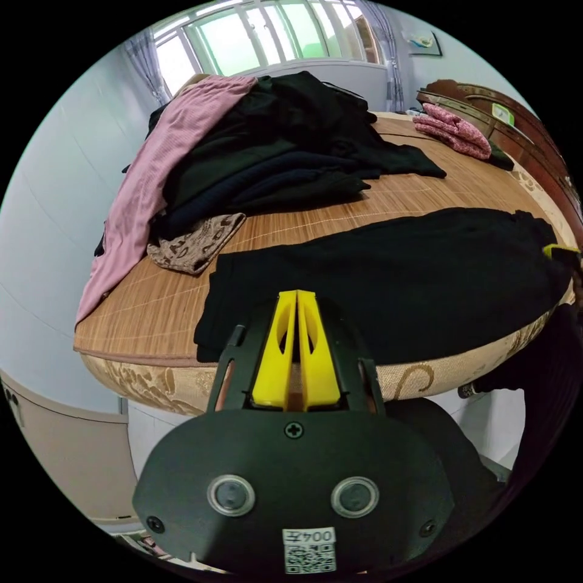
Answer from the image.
Give me the range from the camera to the spot at pixel <409, 167>. Tell me briefly.
Answer: Somewhere near 38.5 cm.
Give me the range from the camera to the spot at pixel <397, 335>. Tell me briefly.
Answer: Somewhere near 20.3 cm.
Give me the range from the camera to the spot at pixel <155, 363>. Tell me briefly.
Answer: Somewhere near 26.5 cm.
Give me the range from the camera to the spot at pixel <403, 236>. Tell me briefly.
Answer: Somewhere near 27.6 cm.
Give me the range from the camera to the spot at pixel <342, 231>. Tell me briefly.
Answer: Somewhere near 31.5 cm.
